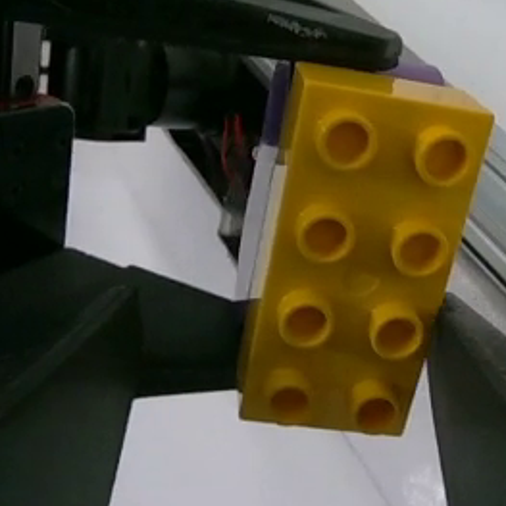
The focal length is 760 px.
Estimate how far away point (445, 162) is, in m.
0.12
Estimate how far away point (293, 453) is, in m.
0.52
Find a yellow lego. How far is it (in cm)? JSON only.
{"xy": [383, 154], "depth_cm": 12.0}
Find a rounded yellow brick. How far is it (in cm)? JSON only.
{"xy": [303, 314], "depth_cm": 12.9}
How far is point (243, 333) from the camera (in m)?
0.15
